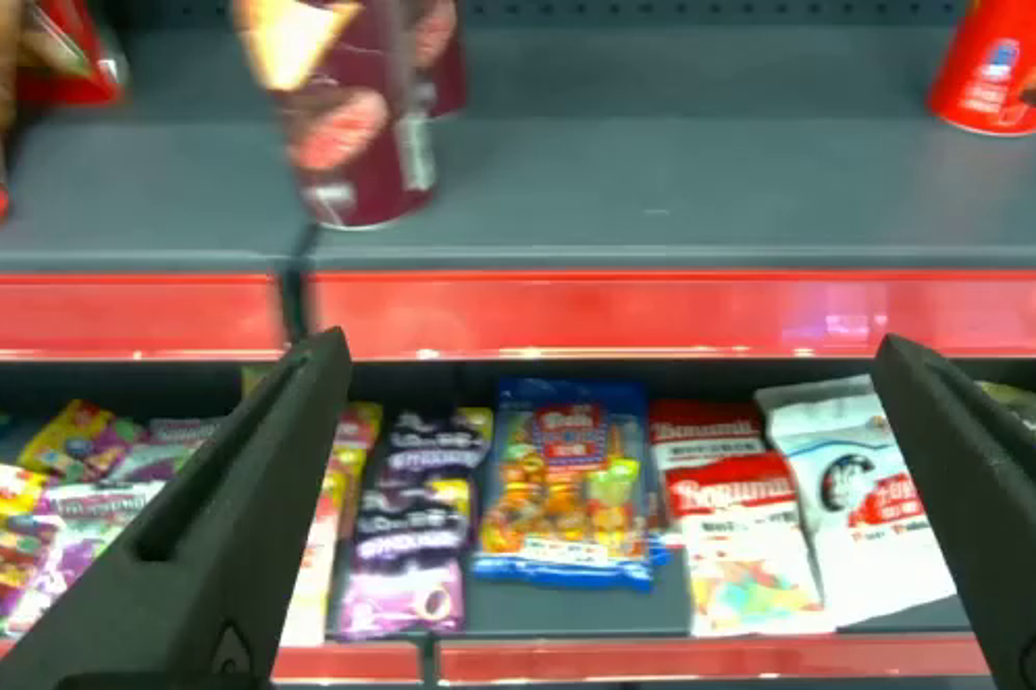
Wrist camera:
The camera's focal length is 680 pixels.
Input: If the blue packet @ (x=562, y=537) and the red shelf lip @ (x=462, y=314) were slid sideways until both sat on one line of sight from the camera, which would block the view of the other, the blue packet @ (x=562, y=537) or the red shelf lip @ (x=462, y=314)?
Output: The red shelf lip.
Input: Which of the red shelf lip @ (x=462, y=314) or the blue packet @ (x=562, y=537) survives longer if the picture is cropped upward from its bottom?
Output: The red shelf lip.
